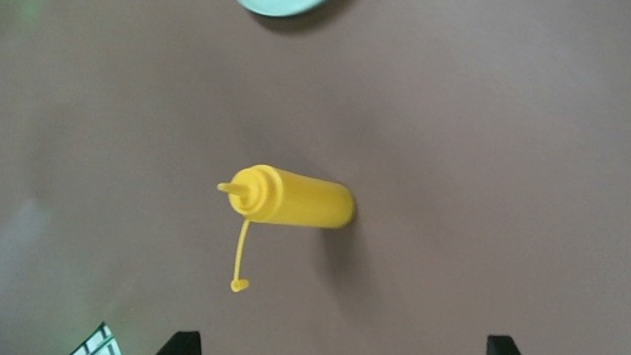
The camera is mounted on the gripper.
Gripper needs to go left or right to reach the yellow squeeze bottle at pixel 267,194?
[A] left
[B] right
[A] left

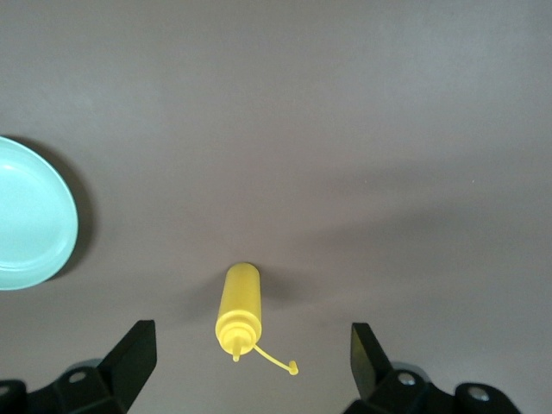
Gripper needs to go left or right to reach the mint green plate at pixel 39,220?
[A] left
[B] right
[A] left

